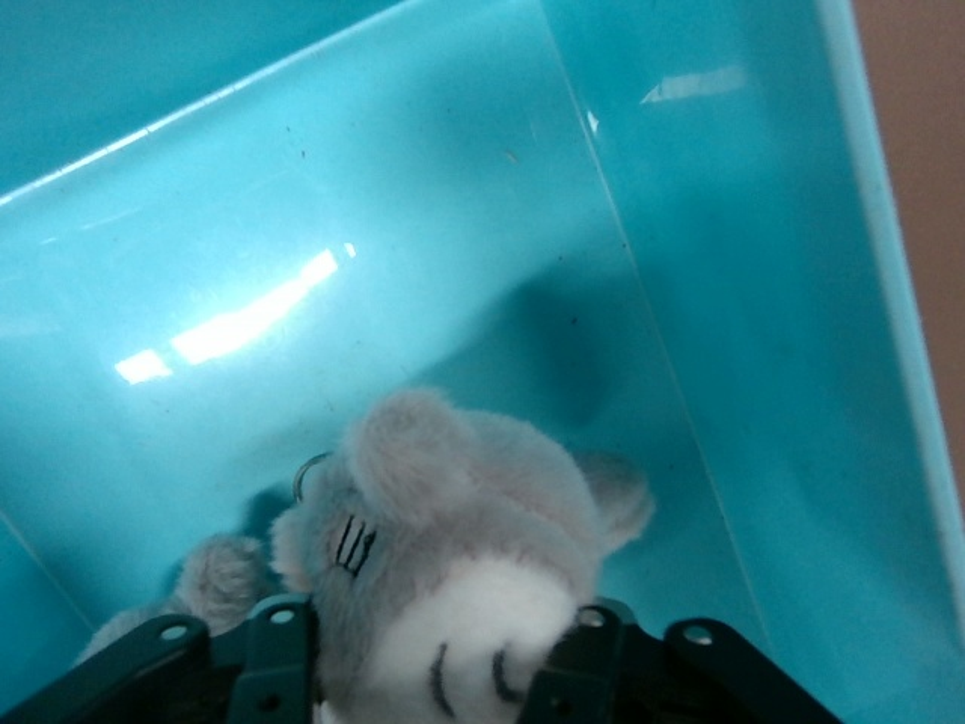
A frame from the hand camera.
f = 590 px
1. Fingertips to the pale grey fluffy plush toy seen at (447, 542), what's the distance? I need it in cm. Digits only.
6.5
